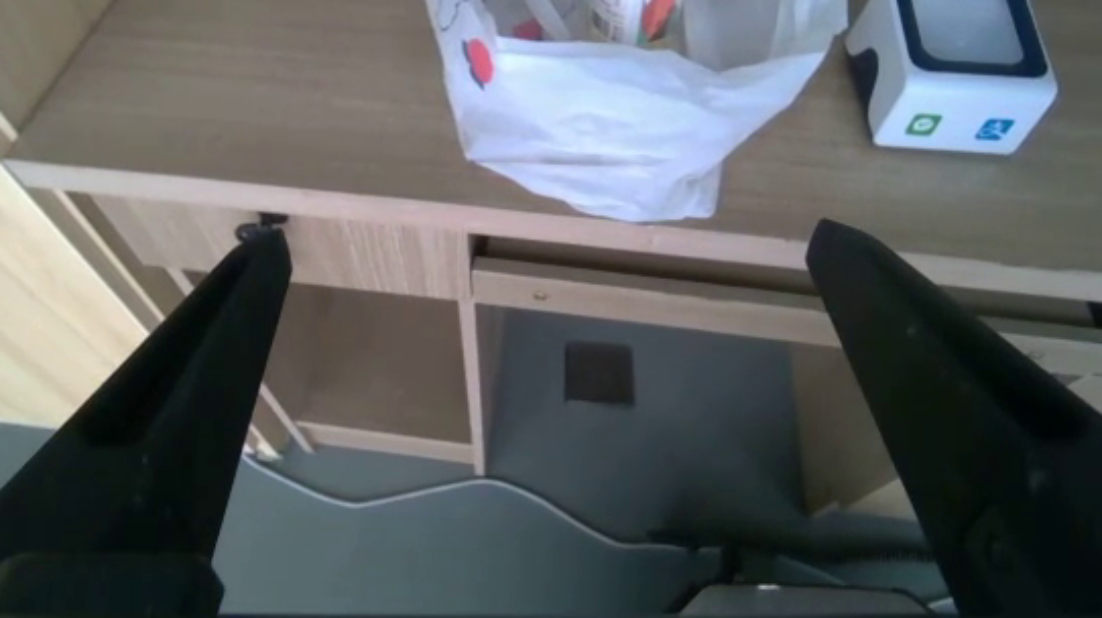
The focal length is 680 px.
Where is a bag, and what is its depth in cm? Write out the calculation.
Location: (608, 122)
Opposite edges: (444, 59), (820, 59)
Apparent span = 820 − 444 = 376 px
Actual span ≈ 22.8 cm
Distance from the camera = focal length × actual span ÷ apparent span = 680 × 22.8 ÷ 376 = 41.2 cm
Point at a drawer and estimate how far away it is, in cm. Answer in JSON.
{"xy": [354, 255], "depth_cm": 52.8}
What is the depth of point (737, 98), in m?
0.402
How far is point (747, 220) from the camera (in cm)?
42.6
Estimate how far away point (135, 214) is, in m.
0.520
